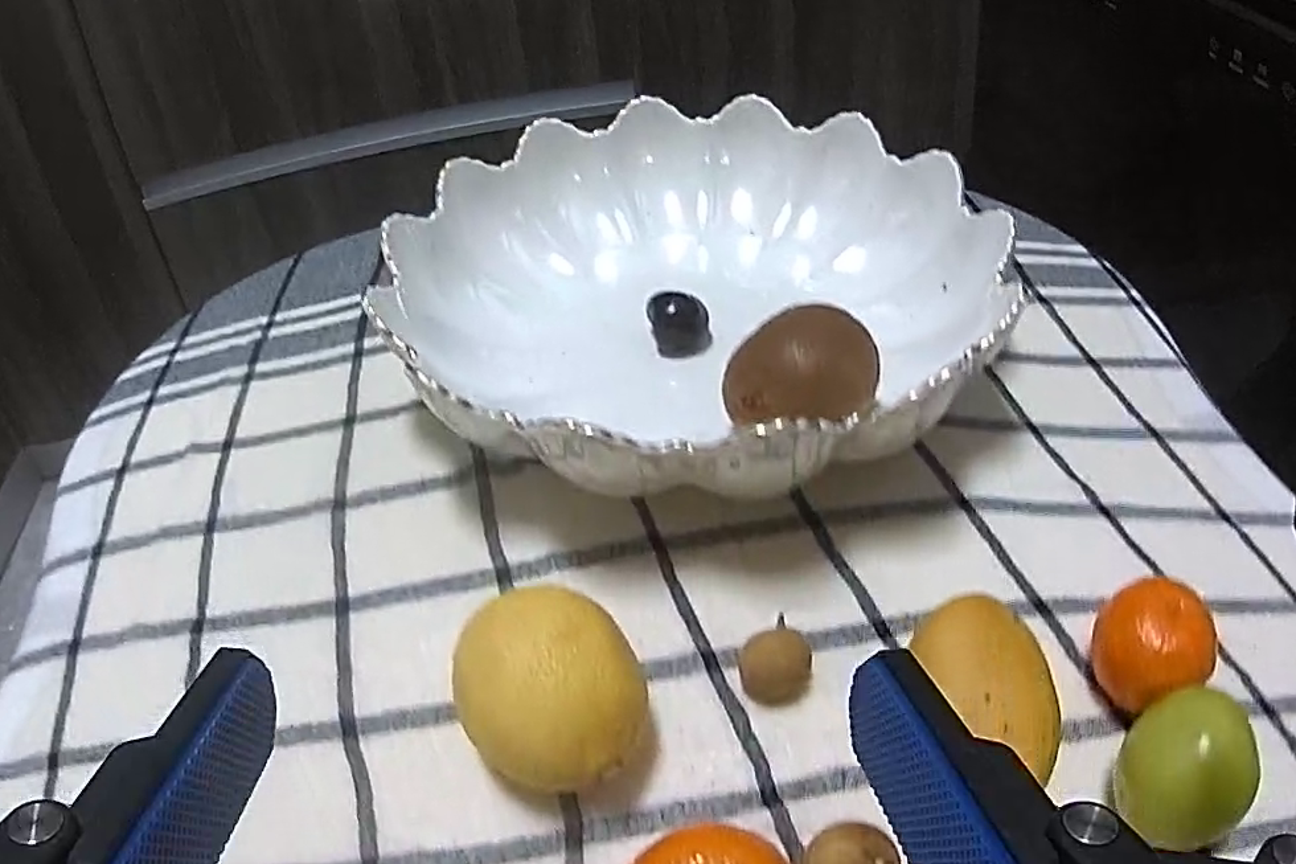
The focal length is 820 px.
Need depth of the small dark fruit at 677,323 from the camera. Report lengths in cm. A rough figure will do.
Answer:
The depth is 36 centimetres.
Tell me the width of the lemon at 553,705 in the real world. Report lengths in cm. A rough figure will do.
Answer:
Approximately 5 centimetres.
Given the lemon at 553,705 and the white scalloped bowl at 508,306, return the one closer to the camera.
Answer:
That would be the lemon.
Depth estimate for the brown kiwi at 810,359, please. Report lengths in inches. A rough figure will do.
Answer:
Around 11 inches.
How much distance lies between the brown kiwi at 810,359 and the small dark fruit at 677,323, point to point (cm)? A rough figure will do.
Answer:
Just about 9 centimetres.
